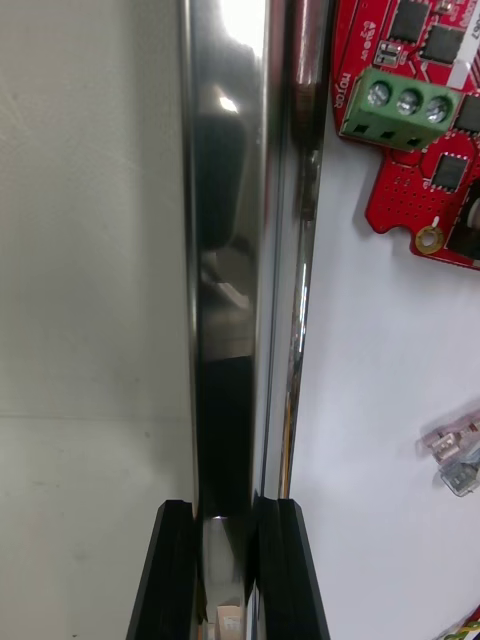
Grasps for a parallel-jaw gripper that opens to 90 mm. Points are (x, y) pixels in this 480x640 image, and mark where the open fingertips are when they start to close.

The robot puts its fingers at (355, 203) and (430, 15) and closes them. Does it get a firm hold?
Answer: Yes

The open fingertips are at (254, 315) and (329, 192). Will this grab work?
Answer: No

